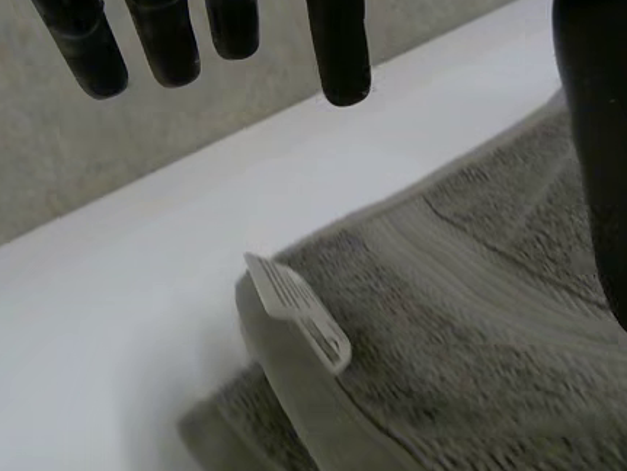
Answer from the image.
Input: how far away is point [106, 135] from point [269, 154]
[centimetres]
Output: About 18.7 centimetres.
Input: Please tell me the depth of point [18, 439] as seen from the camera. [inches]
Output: About 11.2 inches.
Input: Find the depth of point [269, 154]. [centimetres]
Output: About 53.8 centimetres.
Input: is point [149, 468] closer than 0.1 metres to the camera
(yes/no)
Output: No.
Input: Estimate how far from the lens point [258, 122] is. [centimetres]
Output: About 65.3 centimetres.
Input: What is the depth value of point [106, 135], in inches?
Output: About 23.7 inches.
